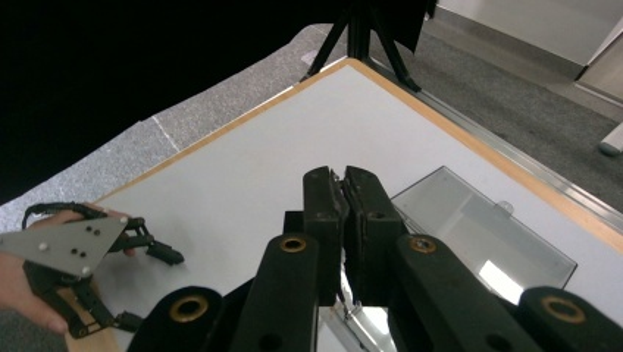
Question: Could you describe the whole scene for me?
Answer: A black gripper with brass-coloured rings at its joints reaches over a white tabletop with a wooden edge, above a clear plastic case. On the left, a hand is holding a grey and black device with jointed parts. Beyond the table are a grey floor, a dark area at the upper left and the legs of a black stand.

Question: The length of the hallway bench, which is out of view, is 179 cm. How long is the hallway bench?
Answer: The hallway bench is 179 cm long.

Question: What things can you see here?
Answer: I can see a black gripper, a clear plastic case, a white table with a wooden edge, a hand holding a grey and black device, and black stand legs on a grey floor.

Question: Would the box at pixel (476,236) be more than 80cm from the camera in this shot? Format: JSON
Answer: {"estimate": false}

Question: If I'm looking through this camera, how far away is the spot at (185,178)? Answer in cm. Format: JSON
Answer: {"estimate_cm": 47}

